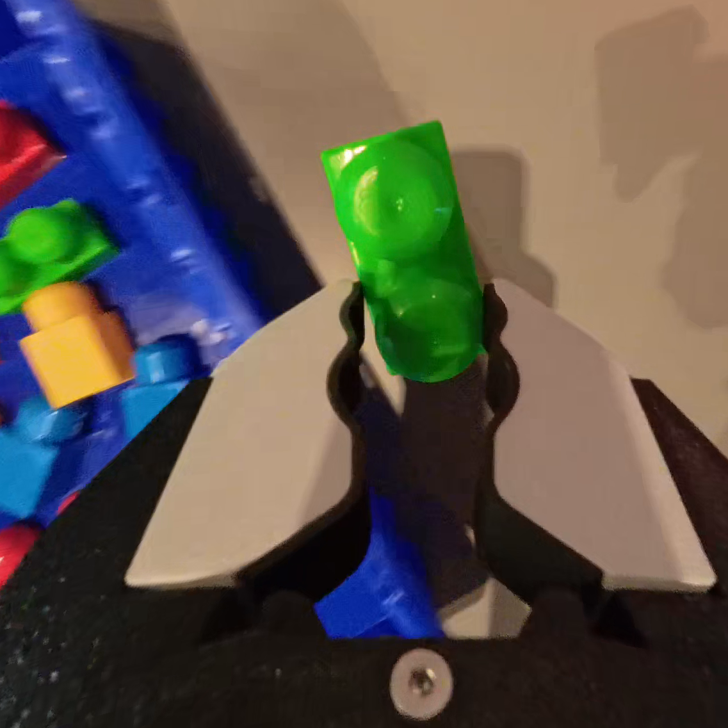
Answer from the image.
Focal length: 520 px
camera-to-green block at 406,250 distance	11.7 centimeters.
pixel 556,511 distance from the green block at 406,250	6.9 centimeters.
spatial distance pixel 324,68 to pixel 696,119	22.1 centimeters.
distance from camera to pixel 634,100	27.3 centimeters.
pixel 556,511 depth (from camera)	6.8 centimeters.
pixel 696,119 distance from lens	27.2 centimeters.
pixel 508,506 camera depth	6.9 centimeters.
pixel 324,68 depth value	28.3 centimeters.
